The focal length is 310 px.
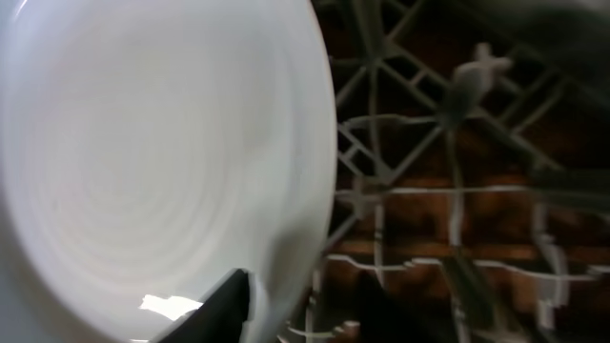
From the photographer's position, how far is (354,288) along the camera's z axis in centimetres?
17.3

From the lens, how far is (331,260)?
177mm

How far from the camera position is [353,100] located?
0.573 feet

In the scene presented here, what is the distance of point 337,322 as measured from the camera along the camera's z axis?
0.18 meters

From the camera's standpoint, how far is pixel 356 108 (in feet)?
0.57

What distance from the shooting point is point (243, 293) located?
0.08m
